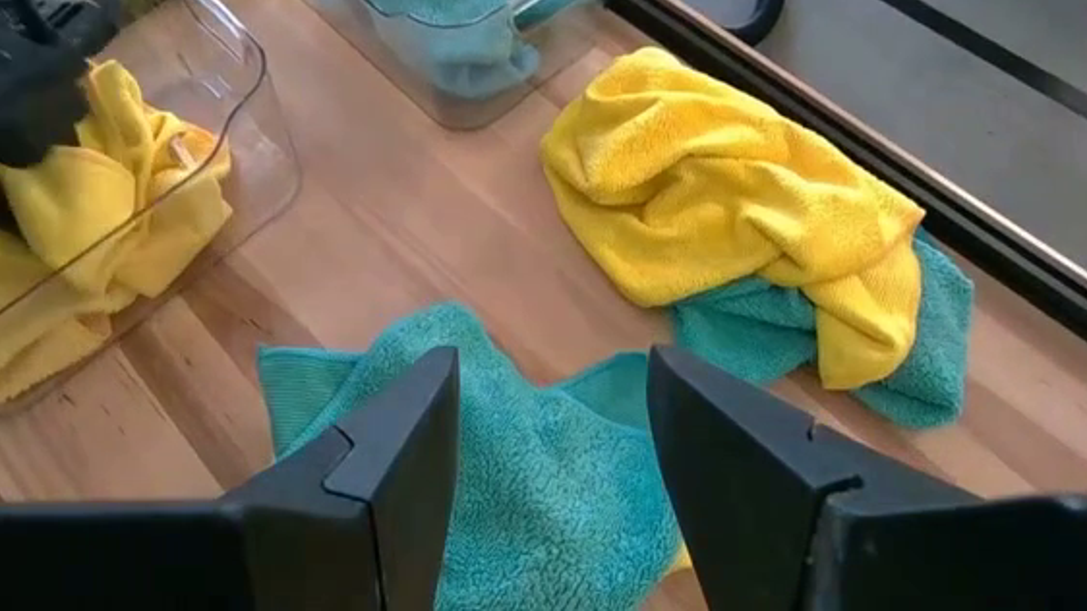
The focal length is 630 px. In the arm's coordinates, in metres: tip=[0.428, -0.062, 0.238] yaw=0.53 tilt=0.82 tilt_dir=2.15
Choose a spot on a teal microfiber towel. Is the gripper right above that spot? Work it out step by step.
Teal microfiber towel: at (561, 526)
Going straight down, the gripper lands at: (549, 496)
Error right in the picture ≈ 0.005 m
Error up in the picture ≈ -0.013 m
Picture right, in the arm's axes = (cos(yaw), sin(yaw)) = (cos(0.53), sin(0.53)) = (0.863, 0.506)
Picture up, in the arm's axes = (-sin(yaw), cos(yaw)) = (-0.506, 0.863)
Move = error right × picture right + error up × picture up = 0.005 × (0.863, 0.506) + (-0.013) × (-0.506, 0.863) = (0.011, -0.009) m
Target = tip + move = (0.428, -0.062) + (0.011, -0.009) = (0.439, -0.071) m
Distance to move = √(0.011² + (-0.009)²) = 0.014 m
Lined up (within 0.02 m)? 0.014 < 0.02, so yes
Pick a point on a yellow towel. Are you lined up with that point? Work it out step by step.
Yellow towel: at (708, 196)
Going straight down, the gripper lands at: (549, 496)
Error right in the picture ≈ 0.097 m
Error up in the picture ≈ 0.166 m
Picture right, in the arm's axes = (cos(yaw), sin(yaw)) = (cos(0.53), sin(0.53)) = (0.863, 0.506)
Picture up, in the arm's axes = (-sin(yaw), cos(yaw)) = (-0.506, 0.863)
Move = error right × picture right + error up × picture up = 0.097 × (0.863, 0.506) + 0.166 × (-0.506, 0.863) = (0.000, 0.192) m
Target = tip + move = (0.428, -0.062) + (0.000, 0.192) = (0.428, 0.130) m
Distance to move = √(0.000² + 0.192²) = 0.192 m
Lined up (within 0.02 m)? 0.192 ≥ 0.02, so no
